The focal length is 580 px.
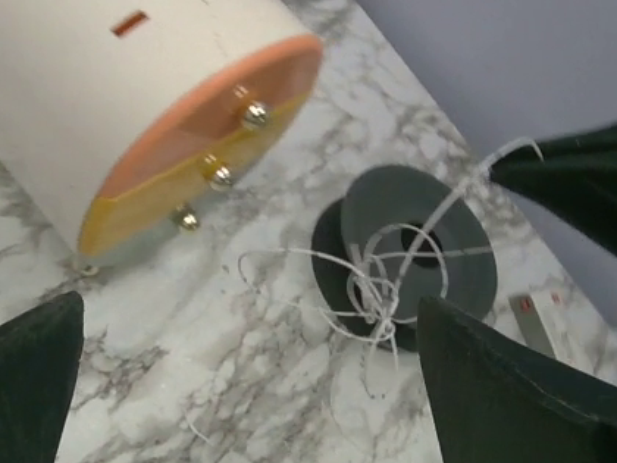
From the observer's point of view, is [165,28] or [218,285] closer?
[165,28]

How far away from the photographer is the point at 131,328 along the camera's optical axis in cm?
49.6

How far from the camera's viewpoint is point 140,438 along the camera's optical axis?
0.458 metres

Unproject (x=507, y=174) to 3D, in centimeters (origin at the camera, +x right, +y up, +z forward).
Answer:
(8.7, 2.5, 25.9)

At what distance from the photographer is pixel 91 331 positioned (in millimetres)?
478

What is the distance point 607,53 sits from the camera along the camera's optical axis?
2.386 feet

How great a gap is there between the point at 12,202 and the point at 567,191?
44.6cm

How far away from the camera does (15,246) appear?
0.479m

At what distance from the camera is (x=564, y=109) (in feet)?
2.579

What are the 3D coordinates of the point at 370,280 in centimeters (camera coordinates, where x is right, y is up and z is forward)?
(6.0, -4.7, 56.2)

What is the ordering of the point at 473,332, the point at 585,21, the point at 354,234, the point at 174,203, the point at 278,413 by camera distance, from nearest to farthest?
the point at 473,332, the point at 174,203, the point at 278,413, the point at 354,234, the point at 585,21

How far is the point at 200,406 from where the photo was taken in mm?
494

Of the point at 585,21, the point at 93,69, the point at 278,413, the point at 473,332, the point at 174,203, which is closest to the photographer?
the point at 473,332

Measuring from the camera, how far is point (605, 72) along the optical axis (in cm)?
73.6

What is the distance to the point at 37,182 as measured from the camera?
1.279 ft

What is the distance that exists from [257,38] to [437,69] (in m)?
0.595

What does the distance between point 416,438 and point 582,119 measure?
47.7 cm

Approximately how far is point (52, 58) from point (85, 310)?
23.1 cm

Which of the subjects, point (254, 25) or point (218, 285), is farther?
point (218, 285)

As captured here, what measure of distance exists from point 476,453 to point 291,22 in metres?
0.340

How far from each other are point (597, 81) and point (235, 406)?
60.0 centimetres

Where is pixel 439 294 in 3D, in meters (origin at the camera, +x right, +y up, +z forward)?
(0.134, -0.065, 0.598)

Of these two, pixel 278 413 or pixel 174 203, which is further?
pixel 278 413
